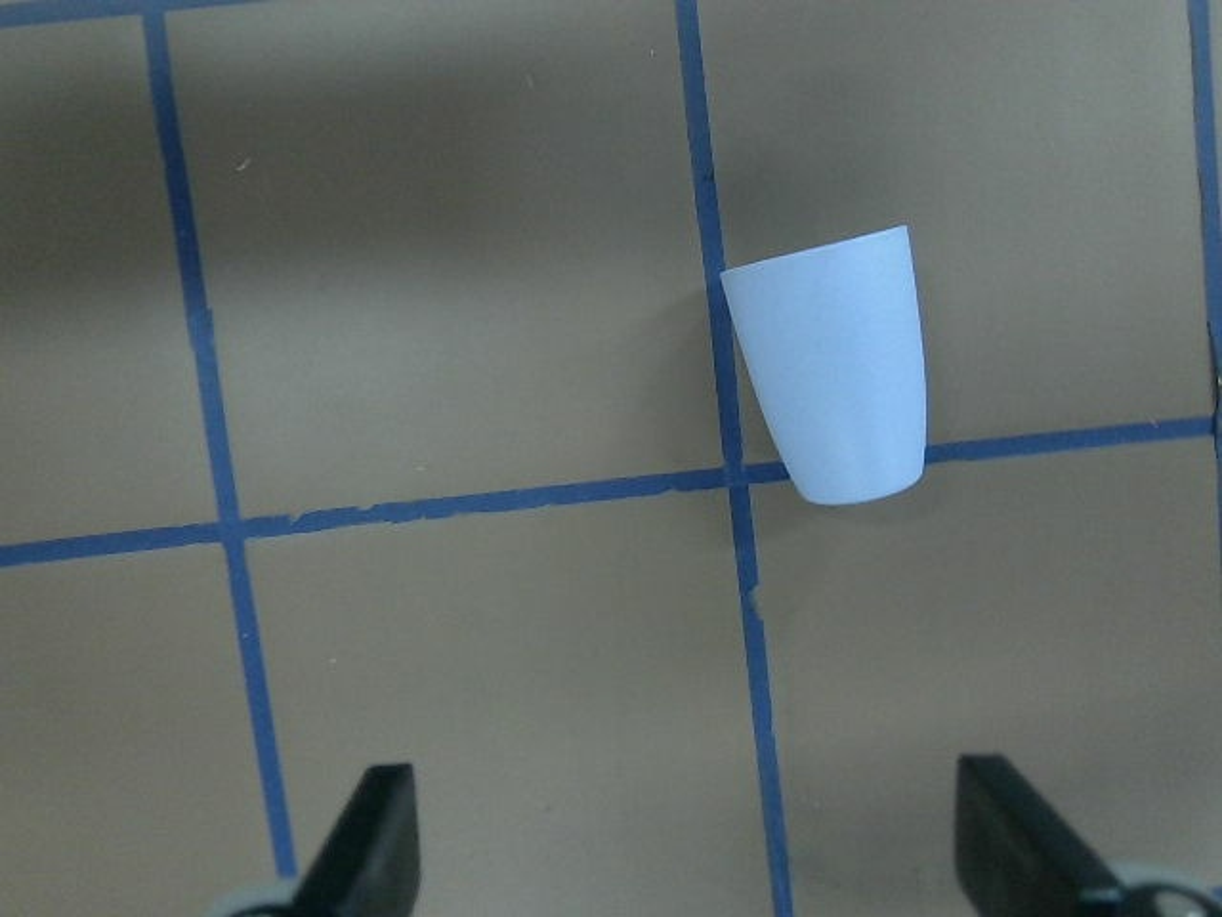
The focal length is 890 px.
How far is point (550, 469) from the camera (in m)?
0.41
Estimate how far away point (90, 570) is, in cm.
40.9
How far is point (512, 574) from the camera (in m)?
0.42
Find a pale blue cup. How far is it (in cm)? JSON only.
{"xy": [825, 316], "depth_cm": 34.4}
